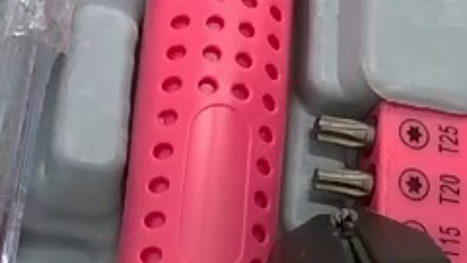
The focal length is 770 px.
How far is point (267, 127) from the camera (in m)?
0.097
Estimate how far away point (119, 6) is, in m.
0.107
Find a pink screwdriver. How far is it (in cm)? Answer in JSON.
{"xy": [215, 55], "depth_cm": 9.8}
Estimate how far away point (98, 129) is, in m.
0.093
